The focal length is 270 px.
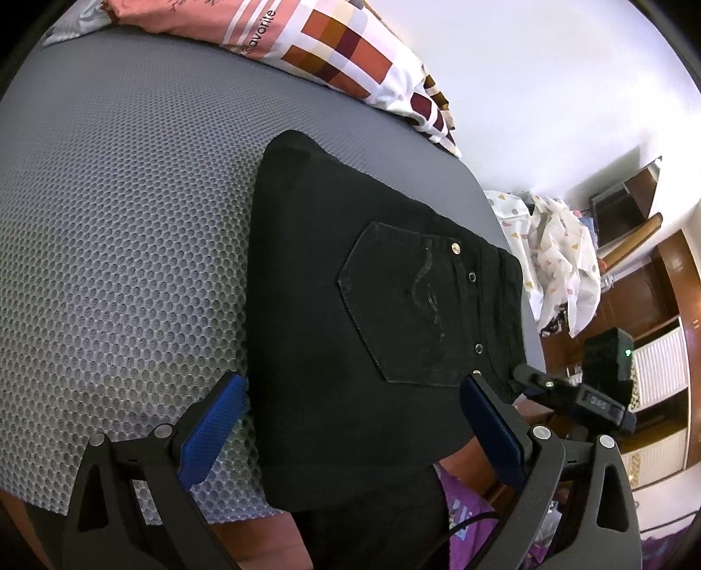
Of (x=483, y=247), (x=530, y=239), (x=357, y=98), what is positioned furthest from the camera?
(x=530, y=239)

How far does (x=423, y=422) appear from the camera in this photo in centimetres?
16.5

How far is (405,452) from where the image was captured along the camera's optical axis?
0.487 feet

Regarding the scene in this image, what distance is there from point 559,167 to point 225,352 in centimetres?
133.0

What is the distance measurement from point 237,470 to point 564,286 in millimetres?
1100

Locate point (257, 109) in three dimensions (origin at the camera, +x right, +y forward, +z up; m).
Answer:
(-0.110, 0.247, 0.218)

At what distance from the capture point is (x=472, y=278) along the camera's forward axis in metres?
0.243

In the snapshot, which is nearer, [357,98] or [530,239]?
[357,98]

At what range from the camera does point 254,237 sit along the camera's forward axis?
0.159m

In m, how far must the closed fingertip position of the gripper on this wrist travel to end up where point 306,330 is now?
0.032

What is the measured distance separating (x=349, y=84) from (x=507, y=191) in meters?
0.917

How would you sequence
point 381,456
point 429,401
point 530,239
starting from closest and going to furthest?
point 381,456 → point 429,401 → point 530,239

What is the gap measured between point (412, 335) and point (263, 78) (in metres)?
0.387

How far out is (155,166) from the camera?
153 mm

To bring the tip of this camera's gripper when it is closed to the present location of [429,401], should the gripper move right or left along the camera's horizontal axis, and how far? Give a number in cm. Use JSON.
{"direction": "right", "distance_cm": 5.3}

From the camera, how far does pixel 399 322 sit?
0.592 ft

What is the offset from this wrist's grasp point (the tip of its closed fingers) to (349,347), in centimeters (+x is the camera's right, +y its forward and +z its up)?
(-0.1, 2.3, 0.7)

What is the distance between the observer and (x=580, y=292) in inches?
33.93

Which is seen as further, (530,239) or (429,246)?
(530,239)

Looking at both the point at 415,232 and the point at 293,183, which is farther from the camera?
the point at 415,232

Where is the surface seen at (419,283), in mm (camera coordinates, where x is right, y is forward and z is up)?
(51, 202, 10)

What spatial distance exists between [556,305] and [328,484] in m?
1.092

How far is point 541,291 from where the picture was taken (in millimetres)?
851

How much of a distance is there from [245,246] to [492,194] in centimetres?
104.4

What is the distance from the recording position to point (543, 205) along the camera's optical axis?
92.8 centimetres

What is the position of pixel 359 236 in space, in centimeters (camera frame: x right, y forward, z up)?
(0.5, 18.1, 4.1)

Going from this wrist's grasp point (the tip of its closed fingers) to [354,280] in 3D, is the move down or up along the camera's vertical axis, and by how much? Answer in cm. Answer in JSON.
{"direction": "up", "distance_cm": 4.6}
